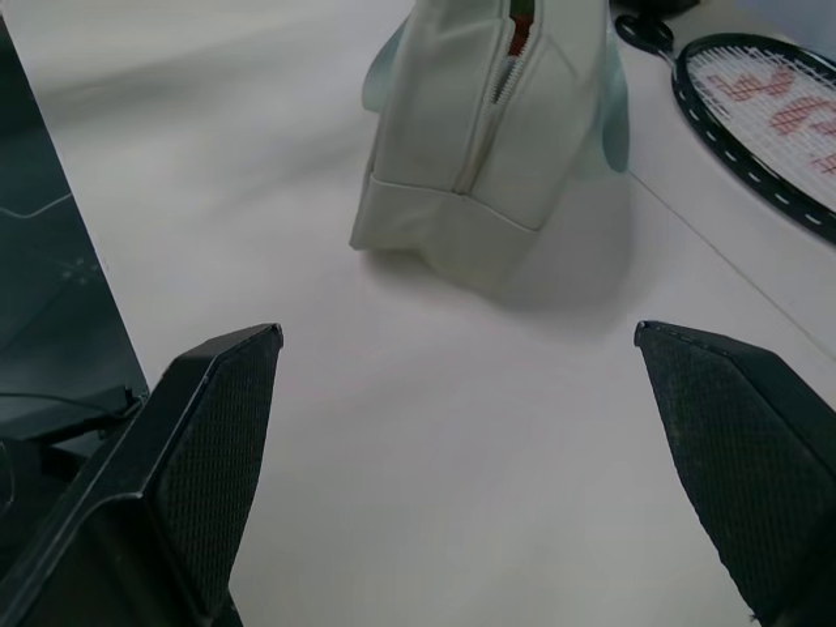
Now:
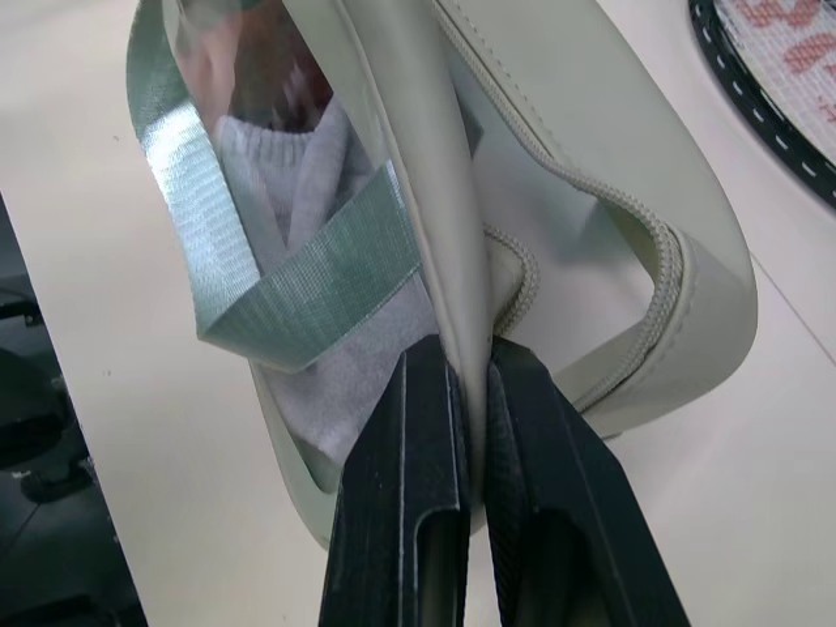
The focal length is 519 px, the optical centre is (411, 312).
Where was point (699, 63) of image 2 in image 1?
[691, 137]
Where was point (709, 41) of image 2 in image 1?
[697, 118]
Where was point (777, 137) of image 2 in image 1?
[776, 193]
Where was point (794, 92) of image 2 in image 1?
[785, 151]
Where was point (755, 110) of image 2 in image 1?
[750, 172]
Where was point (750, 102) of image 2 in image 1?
[744, 165]
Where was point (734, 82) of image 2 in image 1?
[726, 150]
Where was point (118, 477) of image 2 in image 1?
hidden
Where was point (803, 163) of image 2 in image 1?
[806, 213]
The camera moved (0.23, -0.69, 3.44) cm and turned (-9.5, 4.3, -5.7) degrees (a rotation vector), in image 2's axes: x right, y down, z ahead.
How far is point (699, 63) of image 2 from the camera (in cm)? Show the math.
Match in image 1: (691, 137)
Lens distortion: small
Without the rotation = (691, 137) rotated by (9.5, -4.3, 5.7) degrees = (680, 73)
Parallax in x = 680 - 699 = -19 px
Pixels from centre = 680 - 411 = 269 px
Depth = (focal length × move right - pixels from centre × move ahead) / parallax = (519 × 0.23 - 269 × 3.44) / (-19) = (119.37 - 925.36) / (-19) = -805.99 / (-19) = 42.4 cm
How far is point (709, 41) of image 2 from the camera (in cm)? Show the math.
Match in image 1: (697, 118)
Lens distortion: small
Without the rotation = (697, 118) rotated by (9.5, -4.3, 5.7) degrees = (689, 53)
Parallax in x = 689 - 709 = -20 px
Pixels from centre = 689 - 411 = 278 px
Depth = (focal length × move right - pixels from centre × move ahead) / parallax = (519 × 0.23 - 278 × 3.44) / (-20) = (119.37 - 956.32) / (-20) = -836.95 / (-20) = 41.8 cm
